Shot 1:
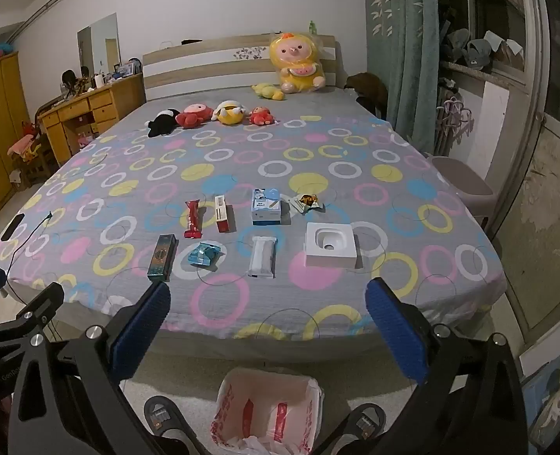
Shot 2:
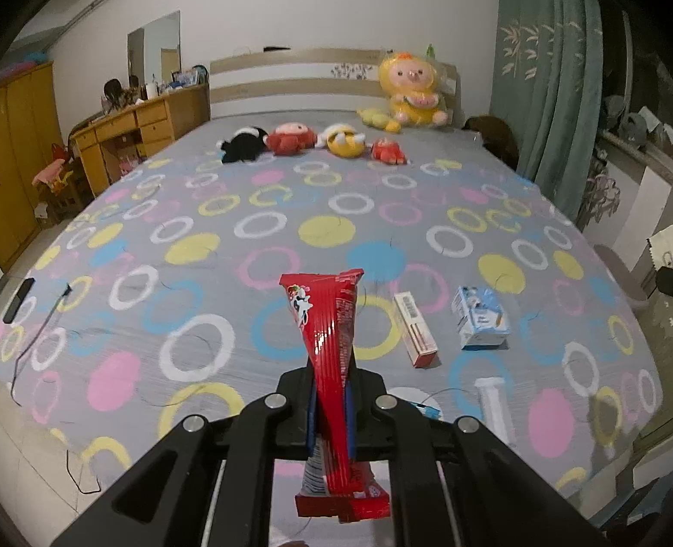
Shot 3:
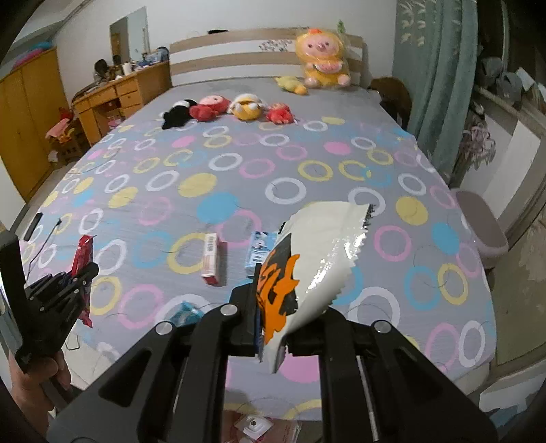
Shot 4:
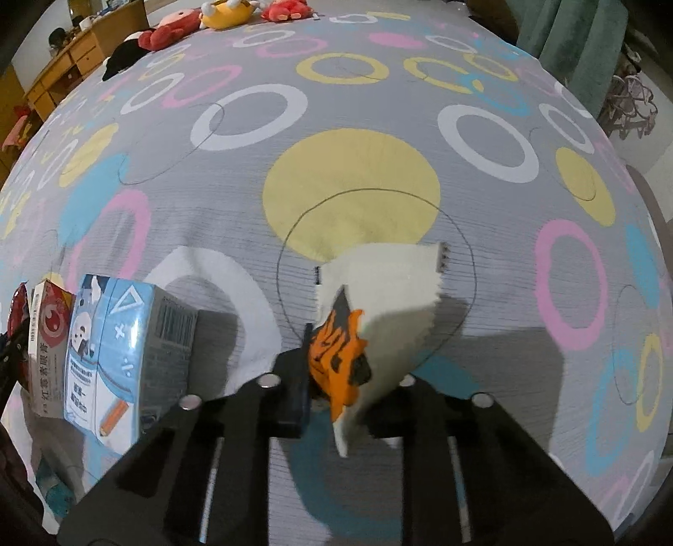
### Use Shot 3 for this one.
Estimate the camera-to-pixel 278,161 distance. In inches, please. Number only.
25.2

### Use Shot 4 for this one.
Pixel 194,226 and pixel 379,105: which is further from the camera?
pixel 379,105

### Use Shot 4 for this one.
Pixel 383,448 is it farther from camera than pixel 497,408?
yes

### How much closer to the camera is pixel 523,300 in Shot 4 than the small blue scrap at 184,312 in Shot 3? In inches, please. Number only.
7.7

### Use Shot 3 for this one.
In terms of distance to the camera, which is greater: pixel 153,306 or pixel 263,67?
pixel 263,67

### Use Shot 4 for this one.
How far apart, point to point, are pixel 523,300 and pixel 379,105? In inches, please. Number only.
7.4

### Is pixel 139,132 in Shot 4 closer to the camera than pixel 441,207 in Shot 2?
yes

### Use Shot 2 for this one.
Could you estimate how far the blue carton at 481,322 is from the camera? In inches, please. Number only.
12.1

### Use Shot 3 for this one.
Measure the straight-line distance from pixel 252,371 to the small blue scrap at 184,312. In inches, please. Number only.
6.0

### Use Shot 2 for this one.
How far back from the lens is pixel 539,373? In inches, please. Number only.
11.1

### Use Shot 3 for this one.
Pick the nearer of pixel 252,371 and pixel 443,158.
pixel 252,371

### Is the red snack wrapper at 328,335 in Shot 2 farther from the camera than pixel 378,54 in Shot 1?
no

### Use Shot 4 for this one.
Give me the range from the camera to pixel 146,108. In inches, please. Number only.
8.5

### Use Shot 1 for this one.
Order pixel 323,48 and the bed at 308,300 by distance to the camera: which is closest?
bed at 308,300

